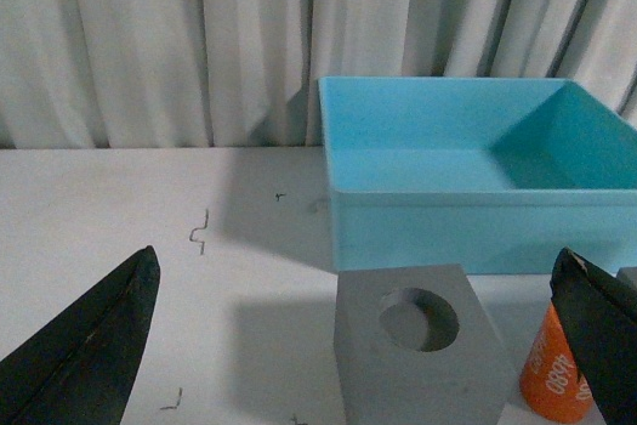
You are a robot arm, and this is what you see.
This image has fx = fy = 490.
> Seen from my wrist camera, is the orange cylinder above or below my line, and how far?
[a] down 9.2 in
[b] up 9.2 in
a
> From the wrist camera, does the orange cylinder show up left or right of the gripper?
[a] right
[b] left
a
> How much more forward travel do the fingers need to be level with the orange cylinder?
[a] 4.7 in
[b] 1.9 in
[c] 3.0 in
[d] 1.2 in
a
